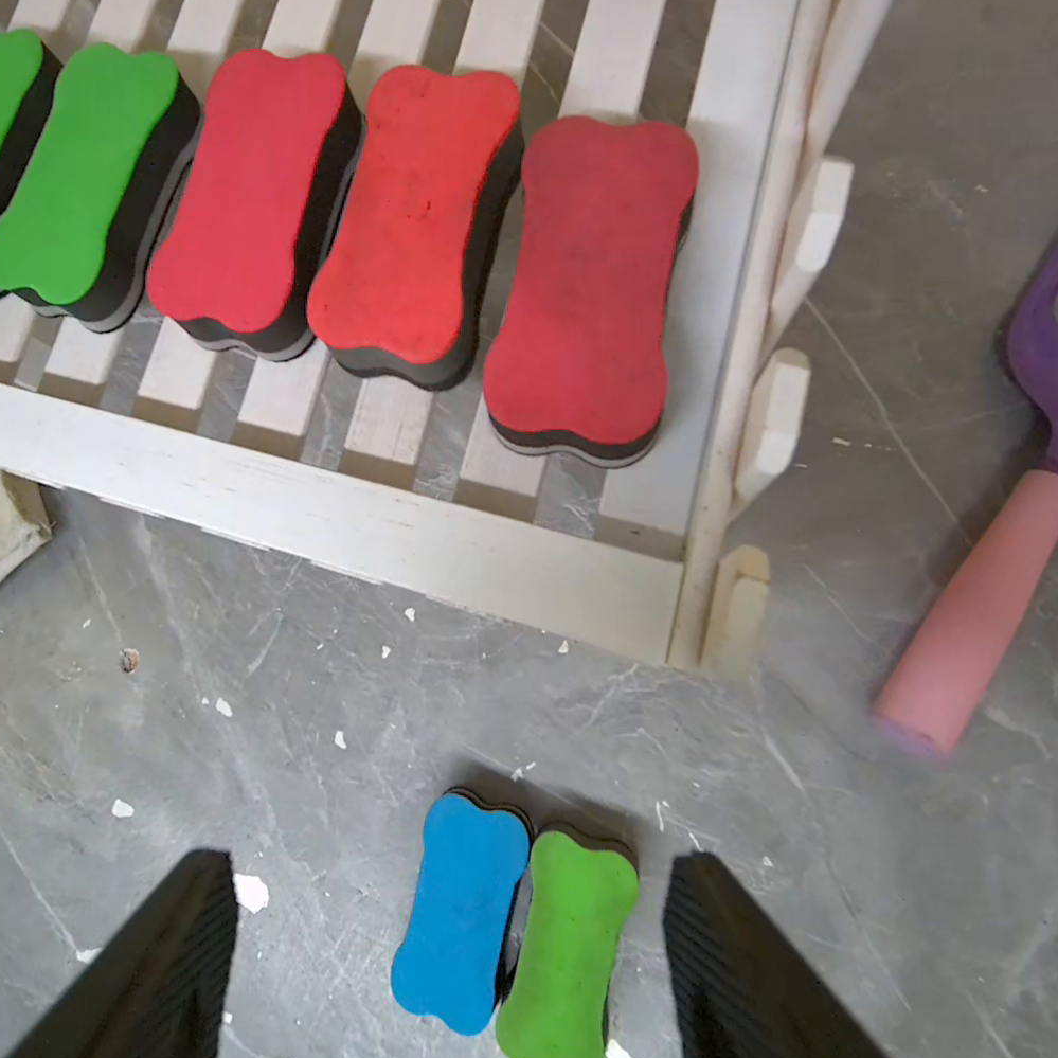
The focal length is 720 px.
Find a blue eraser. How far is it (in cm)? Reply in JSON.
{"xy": [474, 842], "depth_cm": 26.1}
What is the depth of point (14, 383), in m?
0.20
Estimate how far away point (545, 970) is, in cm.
24.5
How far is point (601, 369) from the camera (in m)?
0.15
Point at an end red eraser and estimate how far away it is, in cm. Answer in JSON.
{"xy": [609, 180], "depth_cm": 16.0}
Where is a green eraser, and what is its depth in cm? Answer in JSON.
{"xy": [580, 882], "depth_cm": 25.0}
